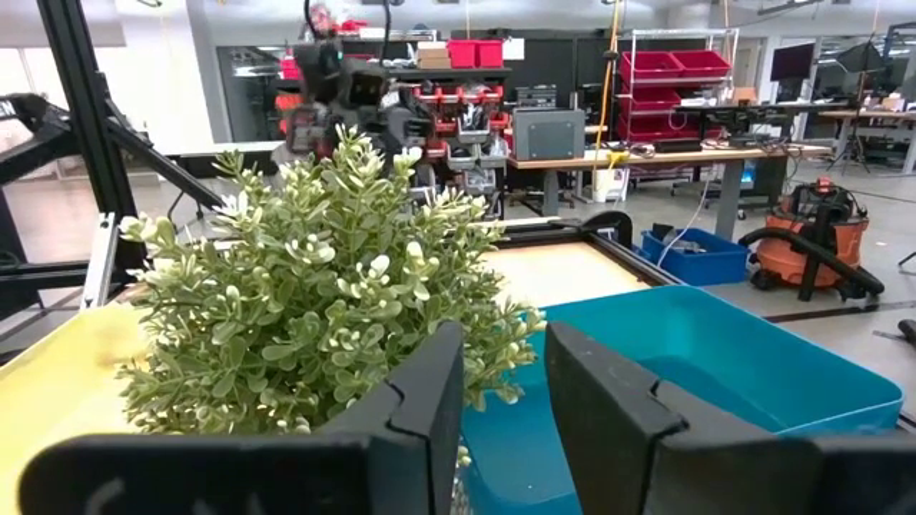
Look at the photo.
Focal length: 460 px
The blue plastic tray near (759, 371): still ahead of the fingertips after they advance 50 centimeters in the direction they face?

nope

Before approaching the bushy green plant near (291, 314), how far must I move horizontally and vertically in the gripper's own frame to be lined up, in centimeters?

Move the gripper 7.3 centimeters left and 2.3 centimeters down.

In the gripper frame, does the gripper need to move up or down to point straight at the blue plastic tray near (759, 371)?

To aim directly at the blue plastic tray near (759, 371), the end effector must shift, in its own frame, down.

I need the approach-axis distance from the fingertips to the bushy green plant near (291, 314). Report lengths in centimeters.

Still 5.6 centimeters.

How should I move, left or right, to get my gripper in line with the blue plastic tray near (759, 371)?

Pretty sure it's right.

